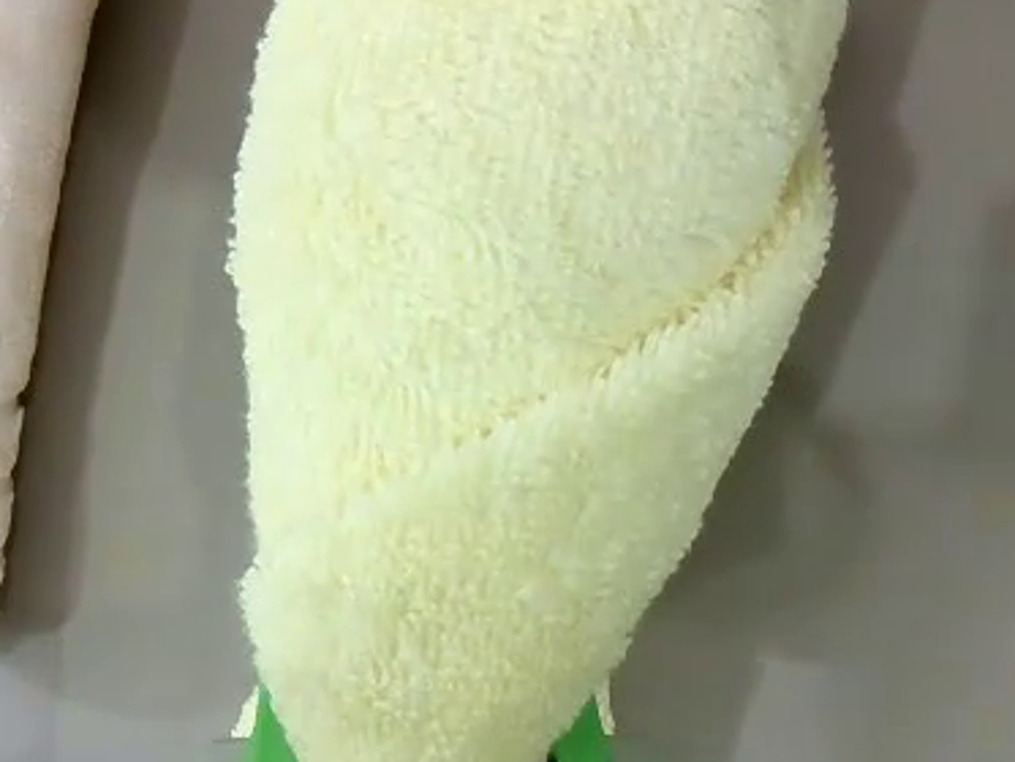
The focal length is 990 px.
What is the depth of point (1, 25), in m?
0.16
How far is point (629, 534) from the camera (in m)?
0.10
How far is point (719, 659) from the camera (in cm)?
17.2
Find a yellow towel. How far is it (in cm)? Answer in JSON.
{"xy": [534, 197], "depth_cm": 9.2}
